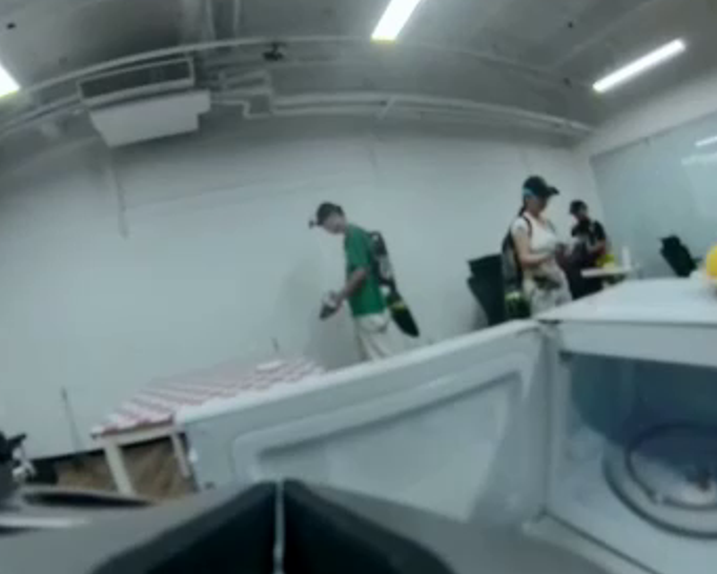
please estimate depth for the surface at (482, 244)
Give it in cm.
I'd estimate 387.5 centimetres.
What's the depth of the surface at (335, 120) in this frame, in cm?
Roughly 334.6 centimetres from the viewpoint.
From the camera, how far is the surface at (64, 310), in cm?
That's 211.3 centimetres.
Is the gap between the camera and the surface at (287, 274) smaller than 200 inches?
Yes.
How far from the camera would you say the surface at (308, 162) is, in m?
Roughly 3.170 metres.
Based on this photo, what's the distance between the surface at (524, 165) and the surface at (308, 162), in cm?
That's roughly 312.5 centimetres.
